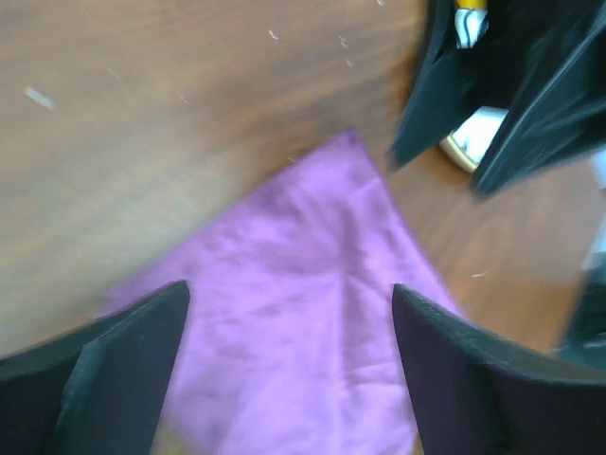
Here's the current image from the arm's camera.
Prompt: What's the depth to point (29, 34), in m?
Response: around 0.235 m

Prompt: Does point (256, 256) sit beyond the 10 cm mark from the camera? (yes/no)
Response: yes

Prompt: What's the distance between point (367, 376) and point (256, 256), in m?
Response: around 0.136 m

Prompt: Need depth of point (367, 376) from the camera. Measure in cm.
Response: around 30.4 cm

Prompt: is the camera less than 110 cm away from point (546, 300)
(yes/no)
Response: yes

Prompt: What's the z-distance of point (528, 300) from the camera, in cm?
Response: around 44.2 cm

